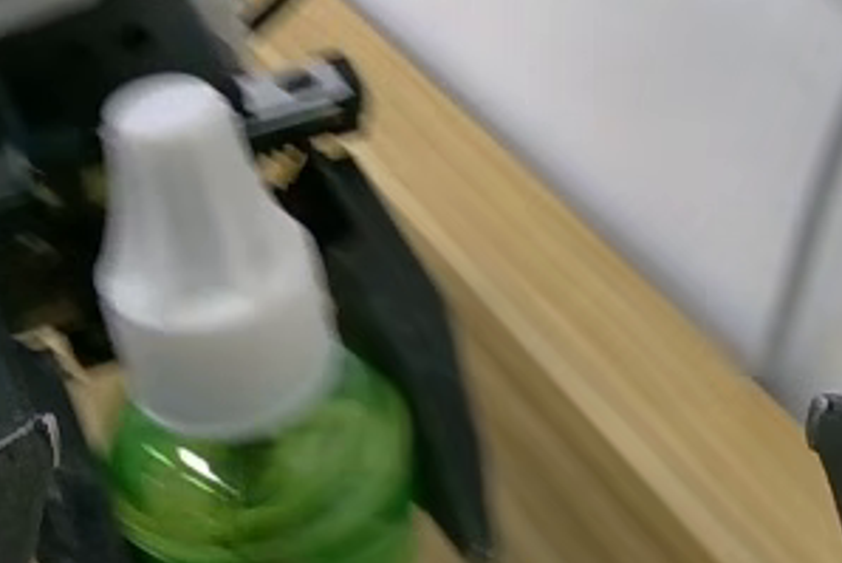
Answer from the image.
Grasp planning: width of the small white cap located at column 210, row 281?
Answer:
2.6 cm
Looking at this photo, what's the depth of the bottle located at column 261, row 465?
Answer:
14.0 cm
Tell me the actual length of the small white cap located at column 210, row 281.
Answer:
4.5 cm
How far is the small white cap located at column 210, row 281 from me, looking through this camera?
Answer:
12.9 cm
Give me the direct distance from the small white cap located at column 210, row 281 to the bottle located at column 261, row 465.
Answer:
2.6 cm
